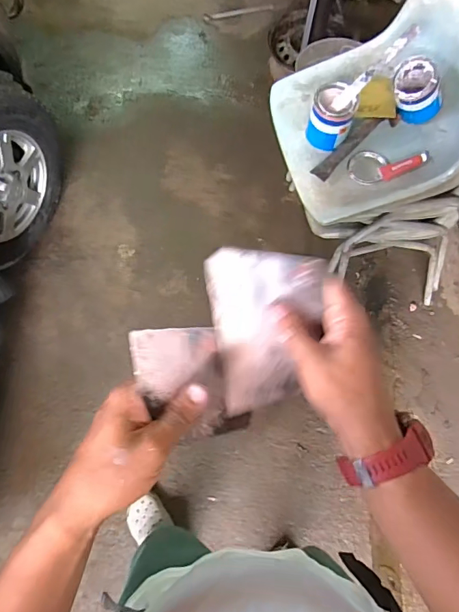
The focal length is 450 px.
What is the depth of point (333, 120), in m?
1.045
